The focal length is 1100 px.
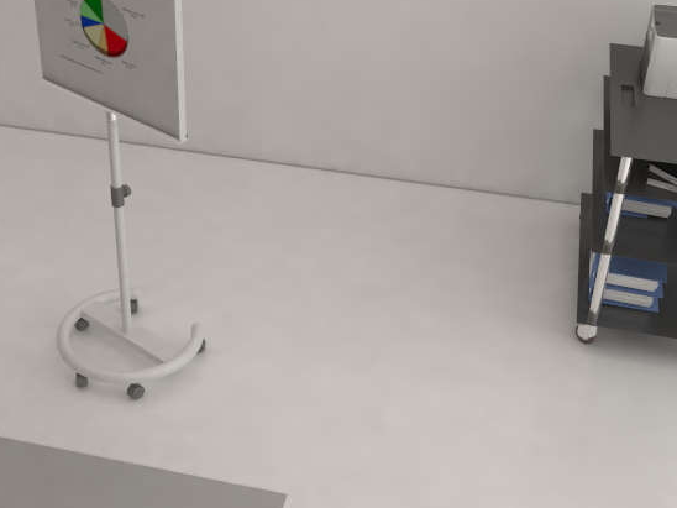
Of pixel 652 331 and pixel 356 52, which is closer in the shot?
pixel 652 331

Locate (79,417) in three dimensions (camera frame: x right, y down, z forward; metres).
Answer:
(-0.91, 0.57, 3.81)

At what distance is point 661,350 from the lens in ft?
14.1

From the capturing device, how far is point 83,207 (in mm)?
4950

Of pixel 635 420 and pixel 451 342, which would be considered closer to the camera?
pixel 635 420

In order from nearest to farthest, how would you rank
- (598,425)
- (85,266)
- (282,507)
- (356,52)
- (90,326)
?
(282,507) → (598,425) → (90,326) → (85,266) → (356,52)

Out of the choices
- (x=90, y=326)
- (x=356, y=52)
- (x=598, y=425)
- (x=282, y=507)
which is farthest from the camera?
(x=356, y=52)

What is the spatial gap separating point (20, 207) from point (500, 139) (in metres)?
2.22

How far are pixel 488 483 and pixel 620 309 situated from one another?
100cm

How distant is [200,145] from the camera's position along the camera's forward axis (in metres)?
5.39

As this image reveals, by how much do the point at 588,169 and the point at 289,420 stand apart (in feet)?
6.62

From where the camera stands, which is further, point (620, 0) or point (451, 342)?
point (620, 0)

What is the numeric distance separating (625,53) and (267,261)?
1698 mm

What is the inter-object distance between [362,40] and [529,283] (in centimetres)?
132

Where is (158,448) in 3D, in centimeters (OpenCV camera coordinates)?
(-61, 66, 371)

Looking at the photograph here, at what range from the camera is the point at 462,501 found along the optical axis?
359 centimetres

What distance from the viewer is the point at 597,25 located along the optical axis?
15.3 ft

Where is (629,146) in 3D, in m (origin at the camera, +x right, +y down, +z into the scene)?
(1.00, -0.37, 3.84)

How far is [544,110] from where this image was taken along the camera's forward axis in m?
4.93

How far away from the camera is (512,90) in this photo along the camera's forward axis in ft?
16.1

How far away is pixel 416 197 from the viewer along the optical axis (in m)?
5.15

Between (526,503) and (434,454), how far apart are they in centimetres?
35

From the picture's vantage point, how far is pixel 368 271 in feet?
15.2
